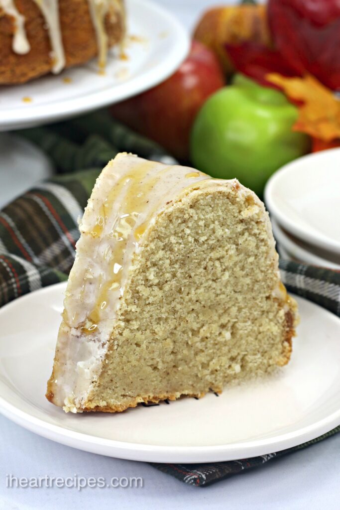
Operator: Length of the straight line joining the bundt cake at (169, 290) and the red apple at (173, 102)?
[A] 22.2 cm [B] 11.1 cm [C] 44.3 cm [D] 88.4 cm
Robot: [A] 22.2 cm
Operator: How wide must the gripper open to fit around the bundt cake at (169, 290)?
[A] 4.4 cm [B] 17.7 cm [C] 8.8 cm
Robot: [C] 8.8 cm
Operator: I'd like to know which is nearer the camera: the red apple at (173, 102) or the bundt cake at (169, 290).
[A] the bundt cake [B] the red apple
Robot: [A] the bundt cake
